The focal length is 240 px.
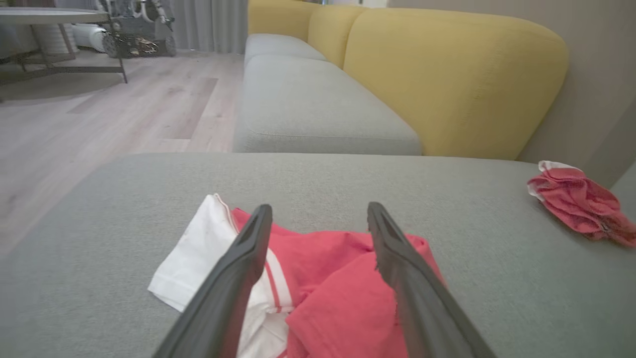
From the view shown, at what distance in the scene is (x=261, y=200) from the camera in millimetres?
349

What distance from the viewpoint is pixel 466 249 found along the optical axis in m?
0.318

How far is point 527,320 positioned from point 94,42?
12.308 ft

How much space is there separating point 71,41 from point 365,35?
2.881 meters

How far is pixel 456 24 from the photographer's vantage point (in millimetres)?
712

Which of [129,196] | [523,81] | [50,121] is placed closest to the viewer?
[129,196]

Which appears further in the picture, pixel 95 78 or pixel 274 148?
pixel 95 78

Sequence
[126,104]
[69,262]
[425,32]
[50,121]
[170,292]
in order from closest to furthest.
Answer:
[170,292] → [69,262] → [425,32] → [50,121] → [126,104]

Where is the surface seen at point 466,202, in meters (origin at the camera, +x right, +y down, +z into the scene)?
(0.248, 0.020, 0.404)

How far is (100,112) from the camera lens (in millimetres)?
1350

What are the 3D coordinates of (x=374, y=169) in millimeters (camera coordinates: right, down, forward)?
(107, -39, 463)

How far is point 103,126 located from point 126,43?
6.102 ft

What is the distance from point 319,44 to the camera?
2.042 m

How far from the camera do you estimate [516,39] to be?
57.8cm

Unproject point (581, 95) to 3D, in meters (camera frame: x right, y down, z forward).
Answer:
(0.736, -0.265, 0.637)

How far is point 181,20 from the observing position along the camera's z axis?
2.918 meters

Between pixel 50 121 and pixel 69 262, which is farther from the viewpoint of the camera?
pixel 50 121

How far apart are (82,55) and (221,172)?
3.251 meters

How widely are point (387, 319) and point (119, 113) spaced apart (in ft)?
5.898

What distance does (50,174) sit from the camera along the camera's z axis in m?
0.889

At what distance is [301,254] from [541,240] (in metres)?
0.376

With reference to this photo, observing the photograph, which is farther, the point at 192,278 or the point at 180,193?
the point at 180,193

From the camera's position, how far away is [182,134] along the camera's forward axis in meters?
1.267
